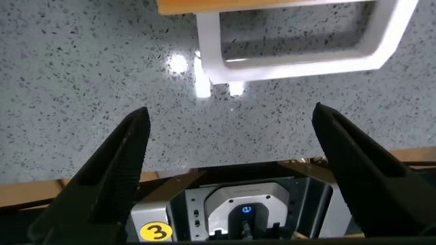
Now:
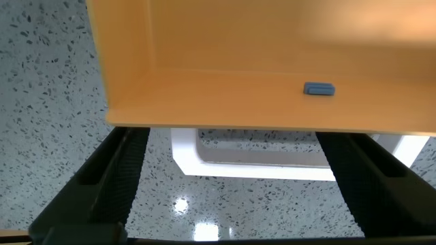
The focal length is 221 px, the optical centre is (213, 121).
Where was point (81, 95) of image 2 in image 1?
[106, 29]
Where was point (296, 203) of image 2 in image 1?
[303, 113]
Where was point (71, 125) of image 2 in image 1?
[100, 62]
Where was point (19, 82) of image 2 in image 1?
[47, 23]
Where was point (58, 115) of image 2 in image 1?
[86, 53]
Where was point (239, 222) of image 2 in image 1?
[256, 139]
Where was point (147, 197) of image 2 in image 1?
[174, 126]
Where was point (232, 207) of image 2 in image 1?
[249, 125]
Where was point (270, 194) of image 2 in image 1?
[280, 107]
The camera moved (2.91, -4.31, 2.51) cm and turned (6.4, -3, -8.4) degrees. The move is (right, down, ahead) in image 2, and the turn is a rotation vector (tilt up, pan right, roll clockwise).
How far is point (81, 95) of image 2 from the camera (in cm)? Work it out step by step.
Match in image 1: (106, 29)
Lens distortion: small
Without the rotation = (106, 29) rotated by (-6.4, 3, 8.4) degrees = (136, 46)
Parallax in x = 136 - 81 = 55 px
Pixels from centre = 136 - 213 = -77 px
Depth = (focal length * move right - pixels from centre * move ahead) / parallax = (221 * 2.91 - (-77) * 2.51) / 55 = (643.11 - (-193.27)) / 55 = 836.38 / 55 = 15.2 cm
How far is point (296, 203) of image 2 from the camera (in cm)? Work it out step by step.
Match in image 1: (303, 113)
Lens distortion: small
Without the rotation = (303, 113) rotated by (-6.4, 3, 8.4) degrees = (316, 152)
Parallax in y = 152 - 203 = -51 px
Pixels from centre = 152 - 121 = 31 px
Depth = (focal length * move down - pixels from centre * move ahead) / parallax = (221 * (-4.31) - 31 * 2.51) / (-51) = (-952.51 - 77.81) / (-51) = -1030.32 / (-51) = 20.2 cm
